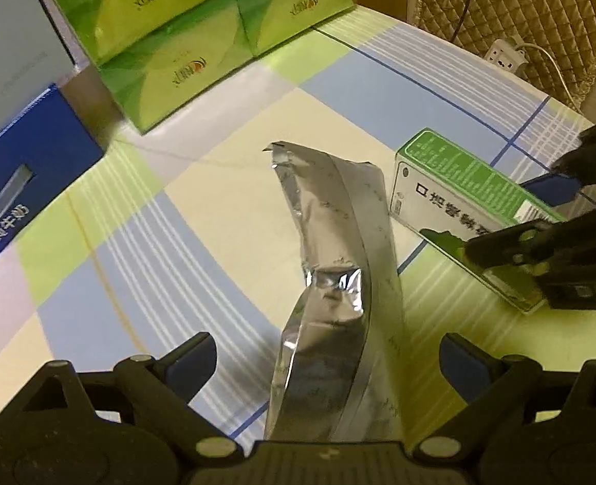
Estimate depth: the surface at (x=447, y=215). 0.197 metres
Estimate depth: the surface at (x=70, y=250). 0.276 metres
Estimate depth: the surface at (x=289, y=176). 0.204 metres
